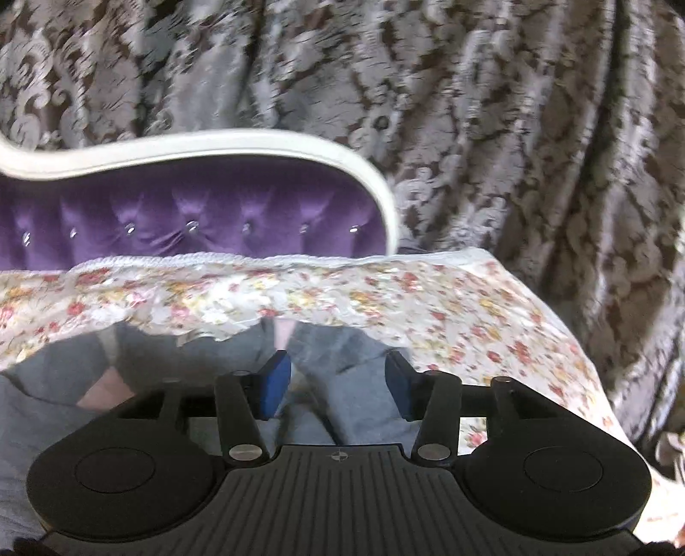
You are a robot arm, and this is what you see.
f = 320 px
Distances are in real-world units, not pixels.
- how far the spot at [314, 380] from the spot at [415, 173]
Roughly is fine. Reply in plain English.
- Best guess: 47 centimetres.
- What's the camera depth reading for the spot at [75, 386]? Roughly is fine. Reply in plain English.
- Estimated at 20 centimetres.
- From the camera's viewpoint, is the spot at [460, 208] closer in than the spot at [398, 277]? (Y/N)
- N
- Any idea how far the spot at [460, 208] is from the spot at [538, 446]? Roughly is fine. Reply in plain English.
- The distance is about 70 centimetres.
